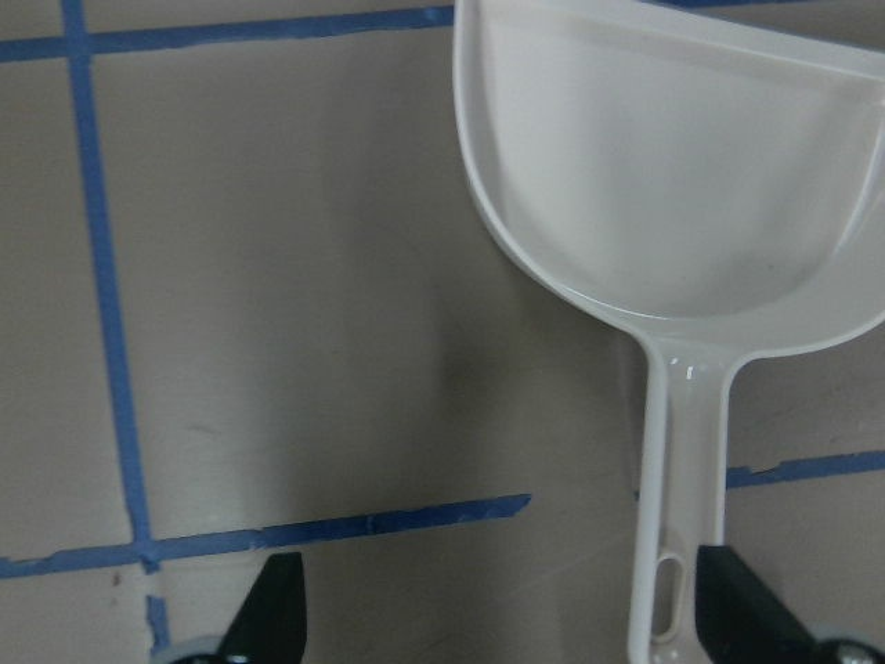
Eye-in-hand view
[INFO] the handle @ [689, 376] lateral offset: right by 8.2 centimeters
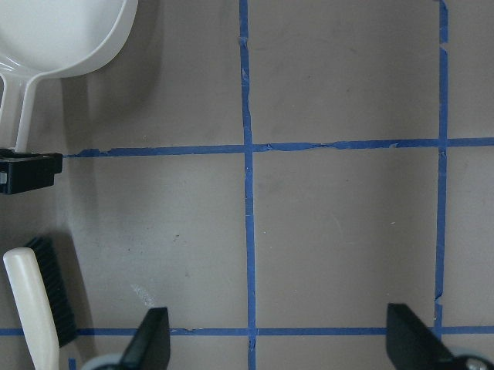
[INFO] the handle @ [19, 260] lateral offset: left by 28.0 centimeters
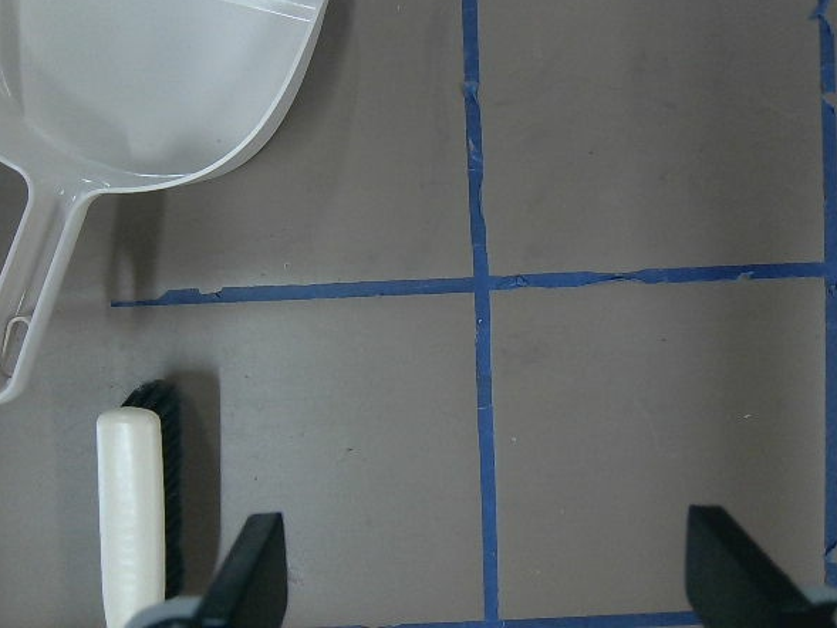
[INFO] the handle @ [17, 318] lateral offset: left by 24.3 centimeters
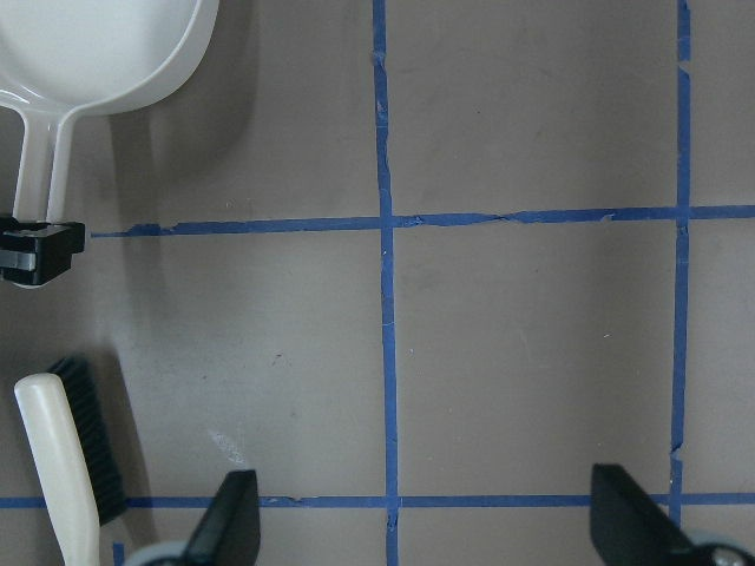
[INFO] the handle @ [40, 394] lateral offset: left by 27.3 centimeters
